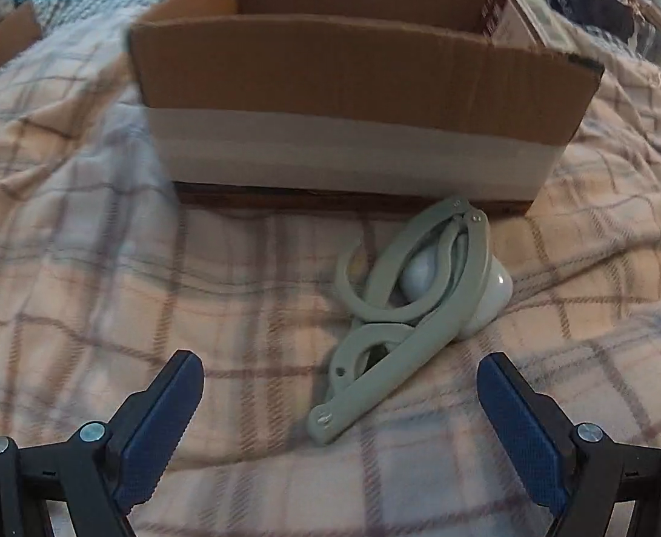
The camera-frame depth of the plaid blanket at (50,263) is 176 mm.
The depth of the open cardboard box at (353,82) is 133 mm.
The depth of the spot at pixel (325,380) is 155 mm.
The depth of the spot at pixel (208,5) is 189 mm.
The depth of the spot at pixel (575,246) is 180 mm.
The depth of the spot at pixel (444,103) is 139 mm.
